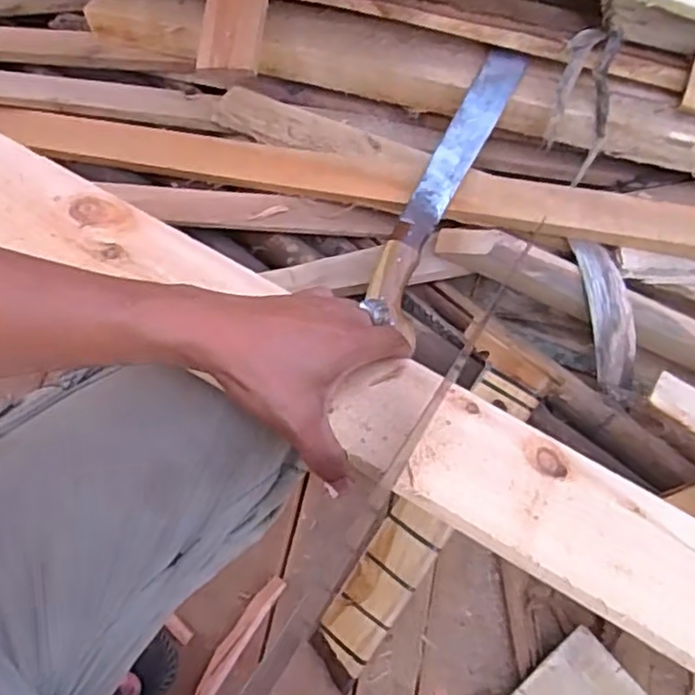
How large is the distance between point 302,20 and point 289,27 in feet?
0.06

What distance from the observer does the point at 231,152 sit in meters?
0.77

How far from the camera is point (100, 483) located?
0.40 metres

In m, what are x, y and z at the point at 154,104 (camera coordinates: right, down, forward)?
(-0.227, -0.285, 0.815)

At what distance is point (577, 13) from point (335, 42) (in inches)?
11.63

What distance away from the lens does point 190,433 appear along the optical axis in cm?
41.7

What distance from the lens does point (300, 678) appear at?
2.044 ft

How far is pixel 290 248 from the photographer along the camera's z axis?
747 mm

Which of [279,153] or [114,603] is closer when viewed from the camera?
[114,603]

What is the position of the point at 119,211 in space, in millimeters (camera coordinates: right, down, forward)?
(-160, -96, 488)

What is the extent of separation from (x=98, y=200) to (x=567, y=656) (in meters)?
0.53

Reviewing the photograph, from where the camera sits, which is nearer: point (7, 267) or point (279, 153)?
point (7, 267)

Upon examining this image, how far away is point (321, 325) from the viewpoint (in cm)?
40.6

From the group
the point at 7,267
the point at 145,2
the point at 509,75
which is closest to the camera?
the point at 7,267

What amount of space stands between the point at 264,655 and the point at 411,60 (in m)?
0.64

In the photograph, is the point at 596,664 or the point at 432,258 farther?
the point at 432,258

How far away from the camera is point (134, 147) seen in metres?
0.79

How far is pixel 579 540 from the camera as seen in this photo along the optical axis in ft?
1.30

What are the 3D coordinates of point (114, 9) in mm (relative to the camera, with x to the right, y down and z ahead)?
(-282, -410, 842)

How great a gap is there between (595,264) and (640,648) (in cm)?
35.6

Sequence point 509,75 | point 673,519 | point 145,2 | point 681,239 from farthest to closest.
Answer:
point 145,2 > point 509,75 > point 681,239 > point 673,519

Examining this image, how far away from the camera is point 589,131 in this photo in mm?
737

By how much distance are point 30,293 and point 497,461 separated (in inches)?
10.86
